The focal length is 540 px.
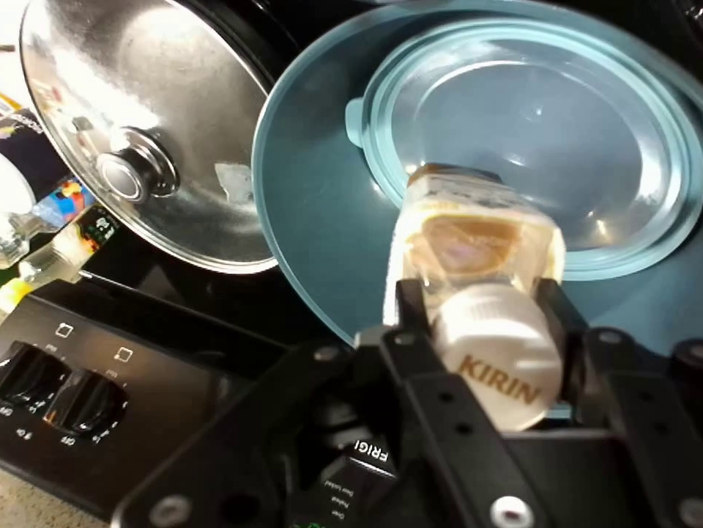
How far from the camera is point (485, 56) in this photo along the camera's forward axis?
1.003 feet

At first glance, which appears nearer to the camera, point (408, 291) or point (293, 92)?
point (408, 291)

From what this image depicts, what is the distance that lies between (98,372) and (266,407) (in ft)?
1.570

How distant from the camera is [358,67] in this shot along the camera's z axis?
1.056 ft

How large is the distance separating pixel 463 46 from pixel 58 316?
0.472 meters

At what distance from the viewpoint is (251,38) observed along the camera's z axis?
0.365 m

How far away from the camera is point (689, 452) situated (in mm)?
79

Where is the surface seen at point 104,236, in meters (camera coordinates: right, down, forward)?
(-0.315, -0.035, 0.708)

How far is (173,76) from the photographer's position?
480 mm

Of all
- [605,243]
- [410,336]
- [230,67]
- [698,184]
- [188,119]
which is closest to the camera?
[410,336]

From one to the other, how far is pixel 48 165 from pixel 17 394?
241mm

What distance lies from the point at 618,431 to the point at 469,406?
0.027 m

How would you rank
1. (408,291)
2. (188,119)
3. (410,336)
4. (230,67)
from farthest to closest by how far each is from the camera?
(188,119), (230,67), (408,291), (410,336)

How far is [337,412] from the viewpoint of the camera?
0.116m

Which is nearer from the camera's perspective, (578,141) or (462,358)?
(462,358)

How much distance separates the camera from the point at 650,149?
304mm

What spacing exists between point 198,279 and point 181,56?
0.815 ft

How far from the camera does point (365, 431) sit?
0.400 feet

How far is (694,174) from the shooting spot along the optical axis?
0.297 m

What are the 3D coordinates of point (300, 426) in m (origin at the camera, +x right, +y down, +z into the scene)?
(-0.009, 0.031, 0.102)

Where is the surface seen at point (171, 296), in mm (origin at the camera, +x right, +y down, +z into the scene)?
(-196, 36, 601)

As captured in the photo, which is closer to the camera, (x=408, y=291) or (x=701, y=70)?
(x=408, y=291)

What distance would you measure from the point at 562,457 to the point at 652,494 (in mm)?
18
